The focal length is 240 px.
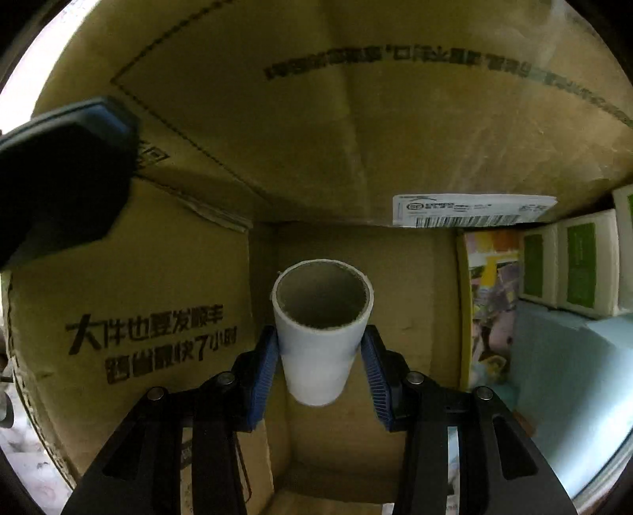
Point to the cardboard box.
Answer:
(356, 118)

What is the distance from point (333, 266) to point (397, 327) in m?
0.075

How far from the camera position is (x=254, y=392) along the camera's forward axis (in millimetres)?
75

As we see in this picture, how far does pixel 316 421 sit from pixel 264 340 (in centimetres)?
11.9

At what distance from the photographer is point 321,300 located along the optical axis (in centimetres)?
12.7

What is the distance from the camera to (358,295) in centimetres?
11.3

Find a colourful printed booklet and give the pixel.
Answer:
(488,309)

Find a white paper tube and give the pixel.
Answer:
[323,329]

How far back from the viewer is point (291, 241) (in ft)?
0.596

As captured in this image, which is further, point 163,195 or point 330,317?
point 330,317

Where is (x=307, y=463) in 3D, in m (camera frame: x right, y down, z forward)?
(-0.008, 0.187, 0.174)

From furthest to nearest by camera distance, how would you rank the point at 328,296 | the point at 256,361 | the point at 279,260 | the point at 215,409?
1. the point at 279,260
2. the point at 328,296
3. the point at 256,361
4. the point at 215,409

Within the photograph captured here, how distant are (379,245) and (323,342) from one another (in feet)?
0.297

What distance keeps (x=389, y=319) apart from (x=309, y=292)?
0.068 meters

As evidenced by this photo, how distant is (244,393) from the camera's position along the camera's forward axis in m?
0.073

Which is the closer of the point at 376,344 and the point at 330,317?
the point at 376,344

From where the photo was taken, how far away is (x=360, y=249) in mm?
166

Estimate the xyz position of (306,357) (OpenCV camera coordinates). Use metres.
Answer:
(-0.004, 0.041, 0.103)

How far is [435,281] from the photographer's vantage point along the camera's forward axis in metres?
0.151

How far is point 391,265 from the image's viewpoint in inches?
6.29

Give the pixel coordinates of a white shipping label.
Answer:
[472, 209]
